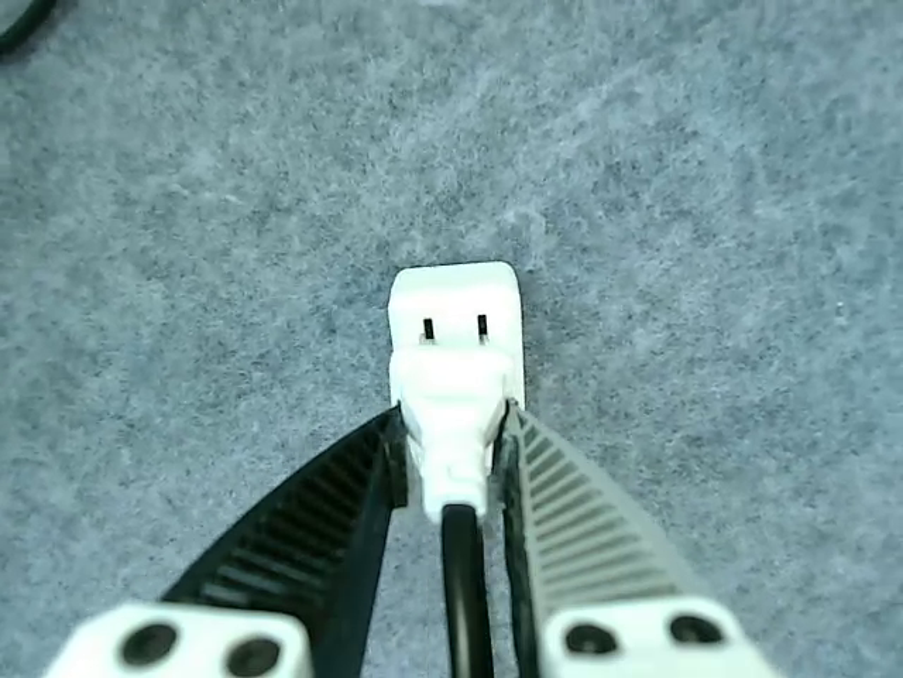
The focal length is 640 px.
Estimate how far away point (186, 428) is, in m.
0.178
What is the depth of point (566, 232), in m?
0.152
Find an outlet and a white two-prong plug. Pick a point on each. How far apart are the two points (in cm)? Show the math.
Outlet: pixel (462, 304), depth ≈ 14.0 cm
White two-prong plug: pixel (456, 367), depth ≈ 13.1 cm
Difference across the image ≈ 1.4 cm
Depth difference = 14.0 − 13.1 = 0.9 cm
Distance = √(difference across the image² + depth difference²) = √(1.4² + 0.9²) = 1.7 cm
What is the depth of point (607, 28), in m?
0.136
